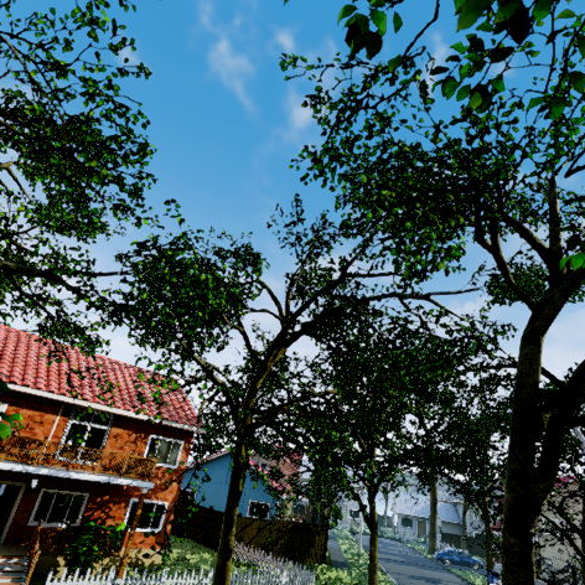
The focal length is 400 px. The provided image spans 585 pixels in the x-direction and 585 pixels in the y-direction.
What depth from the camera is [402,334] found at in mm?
11133

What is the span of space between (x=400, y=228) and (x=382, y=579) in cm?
2791

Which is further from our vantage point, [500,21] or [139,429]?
[139,429]

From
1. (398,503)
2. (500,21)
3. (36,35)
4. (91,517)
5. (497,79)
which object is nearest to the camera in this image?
(500,21)

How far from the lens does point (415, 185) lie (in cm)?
818

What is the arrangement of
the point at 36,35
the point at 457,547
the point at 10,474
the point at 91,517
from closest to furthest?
1. the point at 36,35
2. the point at 10,474
3. the point at 91,517
4. the point at 457,547

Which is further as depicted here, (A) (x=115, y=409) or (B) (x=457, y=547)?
(B) (x=457, y=547)

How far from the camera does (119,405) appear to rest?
64.1 feet

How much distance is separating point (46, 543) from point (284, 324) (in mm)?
13877

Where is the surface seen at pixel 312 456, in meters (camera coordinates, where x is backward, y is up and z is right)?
(-11.79, -4.93, 0.63)

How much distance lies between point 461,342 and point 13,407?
18302 millimetres

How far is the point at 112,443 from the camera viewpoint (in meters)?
19.6

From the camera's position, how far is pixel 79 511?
18065mm

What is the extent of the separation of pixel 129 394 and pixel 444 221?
63.5 feet

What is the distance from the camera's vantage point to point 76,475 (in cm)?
1571

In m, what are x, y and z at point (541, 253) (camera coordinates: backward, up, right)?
(-8.83, 0.87, 5.62)

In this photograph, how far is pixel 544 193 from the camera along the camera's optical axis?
10.2 meters

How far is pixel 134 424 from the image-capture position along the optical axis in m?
20.4

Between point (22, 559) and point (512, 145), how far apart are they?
20.1m

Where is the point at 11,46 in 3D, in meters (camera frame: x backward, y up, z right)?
(-7.16, 4.32, -4.93)

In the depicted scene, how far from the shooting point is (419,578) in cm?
2956

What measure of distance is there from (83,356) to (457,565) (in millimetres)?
40804

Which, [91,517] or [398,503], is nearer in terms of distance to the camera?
[91,517]
